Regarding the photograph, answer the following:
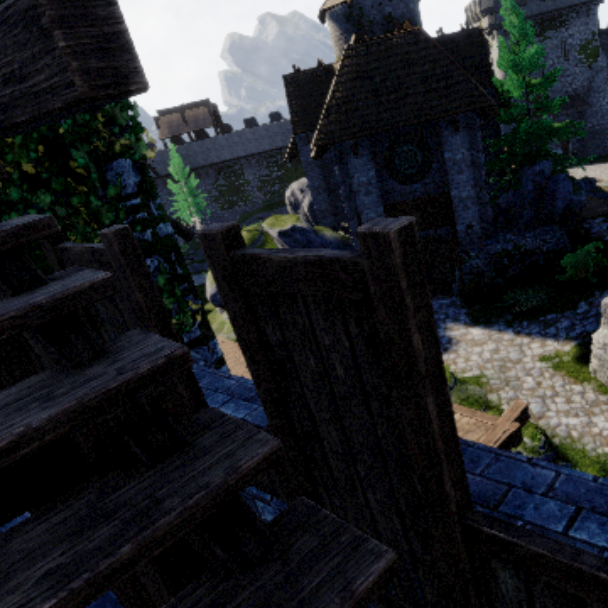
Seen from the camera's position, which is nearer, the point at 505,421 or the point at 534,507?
the point at 534,507

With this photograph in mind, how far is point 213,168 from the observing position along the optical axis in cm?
6368

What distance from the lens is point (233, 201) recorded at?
65.2 meters

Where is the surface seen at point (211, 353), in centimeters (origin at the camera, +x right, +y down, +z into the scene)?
(-153, 89, 971)

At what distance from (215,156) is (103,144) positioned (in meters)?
56.9

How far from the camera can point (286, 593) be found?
109cm

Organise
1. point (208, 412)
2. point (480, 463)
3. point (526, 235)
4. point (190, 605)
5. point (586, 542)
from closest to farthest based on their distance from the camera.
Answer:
point (190, 605) < point (208, 412) < point (586, 542) < point (480, 463) < point (526, 235)

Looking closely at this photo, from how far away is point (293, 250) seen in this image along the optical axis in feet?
7.04

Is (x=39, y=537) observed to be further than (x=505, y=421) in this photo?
No

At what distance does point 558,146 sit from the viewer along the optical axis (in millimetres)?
62314

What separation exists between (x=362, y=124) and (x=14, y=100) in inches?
787

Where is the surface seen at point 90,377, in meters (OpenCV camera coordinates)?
(-0.53, 0.19, 1.48)

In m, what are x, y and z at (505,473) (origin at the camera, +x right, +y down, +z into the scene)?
(1.14, 0.96, 2.86)

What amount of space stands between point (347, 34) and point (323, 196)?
30.0 feet

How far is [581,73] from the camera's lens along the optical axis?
52265 mm

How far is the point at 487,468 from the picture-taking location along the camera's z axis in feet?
9.67

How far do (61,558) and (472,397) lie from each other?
56.9ft

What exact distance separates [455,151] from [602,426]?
11.9 meters

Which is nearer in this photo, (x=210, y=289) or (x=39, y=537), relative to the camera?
(x=39, y=537)

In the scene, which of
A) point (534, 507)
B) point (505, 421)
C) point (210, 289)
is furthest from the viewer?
point (210, 289)

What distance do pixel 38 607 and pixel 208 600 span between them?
306 millimetres

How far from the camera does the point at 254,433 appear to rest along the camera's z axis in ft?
4.48

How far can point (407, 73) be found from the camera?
21.1 metres
